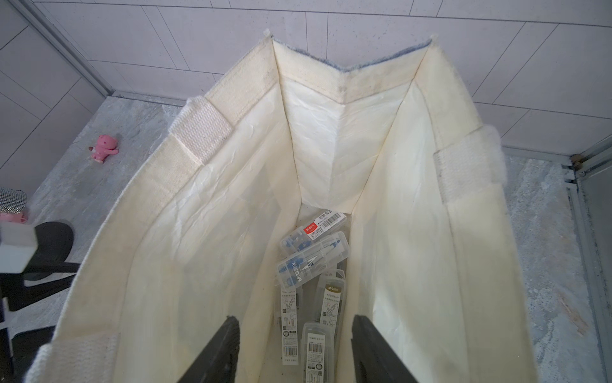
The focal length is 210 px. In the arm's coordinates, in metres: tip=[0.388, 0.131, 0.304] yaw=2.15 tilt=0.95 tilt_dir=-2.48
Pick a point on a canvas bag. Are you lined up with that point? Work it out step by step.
Canvas bag: pixel (370, 141)
Spot straight below the gripper: (315, 324)
Offset right in the image ≈ 0.071 m
Offset up in the image ≈ 0.169 m
Image right, in the arm's axes = (cos(yaw), sin(yaw)) = (cos(2.15), sin(2.15)) = (-0.547, 0.837)
Image up, in the arm's axes = (-sin(yaw), cos(yaw)) = (-0.837, -0.547)
Move = offset right * image right + offset up * image up = 0.071 * (-0.547, 0.837) + 0.169 * (-0.837, -0.547) = (-0.180, -0.033) m
New position = tip + move = (0.388, 0.131) + (-0.180, -0.033) = (0.208, 0.098) m
Length of the move = sqrt((-0.180)^2 + (-0.033)^2) = 0.183 m
Lined up (within 0.02 m)? 0.183 >= 0.02, so no
